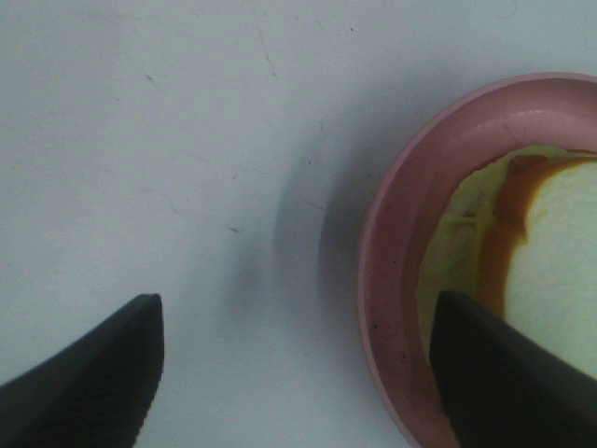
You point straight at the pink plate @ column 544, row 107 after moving 5.0 inches to the right and 1.3 inches up.
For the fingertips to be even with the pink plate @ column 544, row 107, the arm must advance 5.4 inches.
